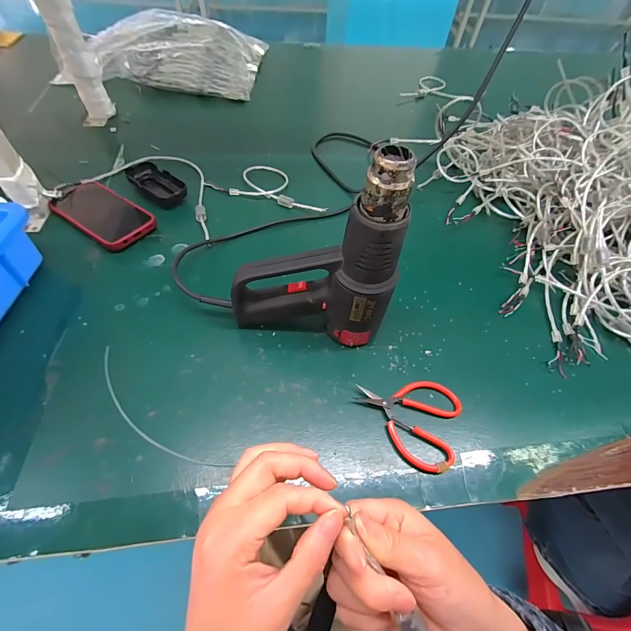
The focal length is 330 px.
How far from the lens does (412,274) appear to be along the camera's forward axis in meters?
0.491

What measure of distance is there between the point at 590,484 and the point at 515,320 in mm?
202

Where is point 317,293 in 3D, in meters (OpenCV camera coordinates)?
(0.002, -0.024, 0.371)

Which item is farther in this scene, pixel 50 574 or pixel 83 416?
pixel 50 574

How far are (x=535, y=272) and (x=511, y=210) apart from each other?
12.3cm

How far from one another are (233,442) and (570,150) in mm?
717

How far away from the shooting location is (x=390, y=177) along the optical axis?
9.95 inches

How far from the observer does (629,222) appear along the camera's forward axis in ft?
1.589

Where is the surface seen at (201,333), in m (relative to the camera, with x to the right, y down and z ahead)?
(-0.141, 0.022, 0.413)

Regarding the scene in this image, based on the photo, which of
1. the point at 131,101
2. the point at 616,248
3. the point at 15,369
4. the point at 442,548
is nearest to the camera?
the point at 442,548

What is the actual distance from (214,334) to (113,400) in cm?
12.6

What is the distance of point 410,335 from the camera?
430mm

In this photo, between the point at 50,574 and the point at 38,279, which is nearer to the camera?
the point at 38,279

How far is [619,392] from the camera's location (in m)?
0.397

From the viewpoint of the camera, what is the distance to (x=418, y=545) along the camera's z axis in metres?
0.199

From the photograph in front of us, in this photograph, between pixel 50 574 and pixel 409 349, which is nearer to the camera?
pixel 409 349

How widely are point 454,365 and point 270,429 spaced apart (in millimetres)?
234

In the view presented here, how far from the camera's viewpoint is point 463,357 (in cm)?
41.6

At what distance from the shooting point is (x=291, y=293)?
380 millimetres

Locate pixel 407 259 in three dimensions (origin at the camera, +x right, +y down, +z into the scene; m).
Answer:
(0.139, -0.085, 0.504)

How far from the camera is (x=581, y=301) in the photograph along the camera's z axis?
45.2cm

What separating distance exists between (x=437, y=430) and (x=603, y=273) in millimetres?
315

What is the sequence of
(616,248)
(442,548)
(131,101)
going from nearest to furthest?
(442,548)
(616,248)
(131,101)
